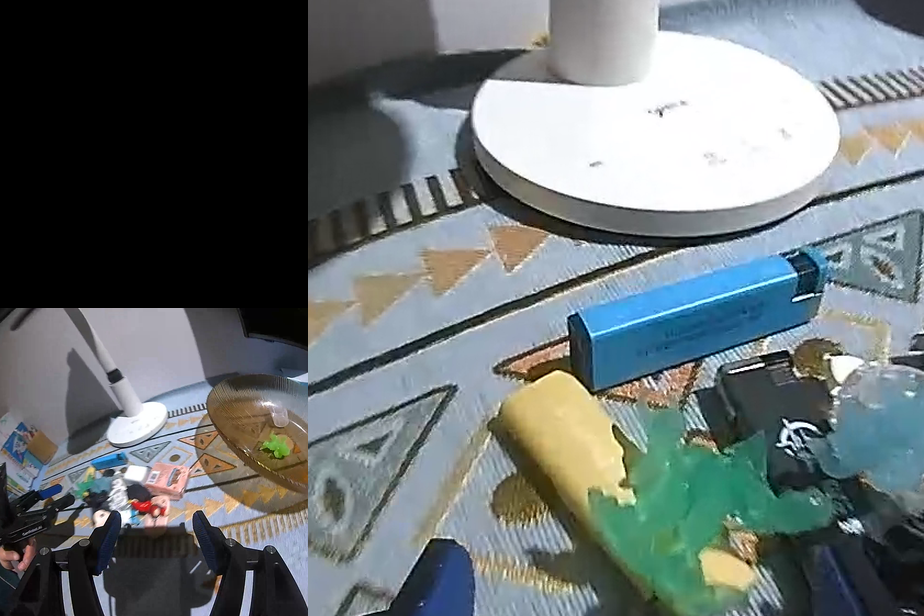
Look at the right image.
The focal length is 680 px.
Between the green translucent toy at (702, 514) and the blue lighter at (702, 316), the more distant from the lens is the blue lighter.
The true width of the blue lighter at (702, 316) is 2.4 centimetres.
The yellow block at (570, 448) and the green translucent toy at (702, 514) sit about 3.9 centimetres from each other.
